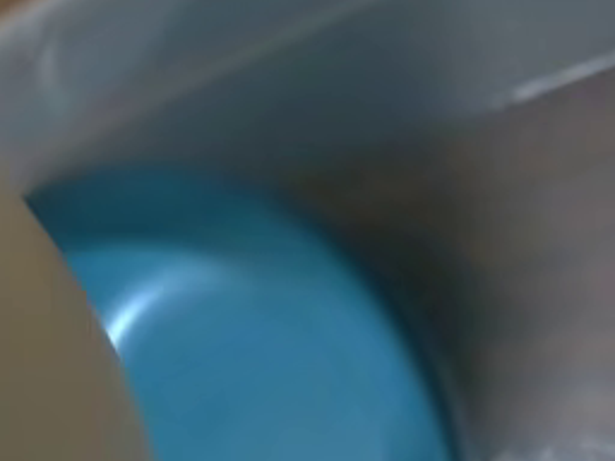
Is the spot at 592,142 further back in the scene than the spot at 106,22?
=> Nope.
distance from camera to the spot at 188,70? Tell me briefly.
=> Roughly 29 cm from the viewpoint.
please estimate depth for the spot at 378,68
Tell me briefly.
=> About 26 cm from the camera.
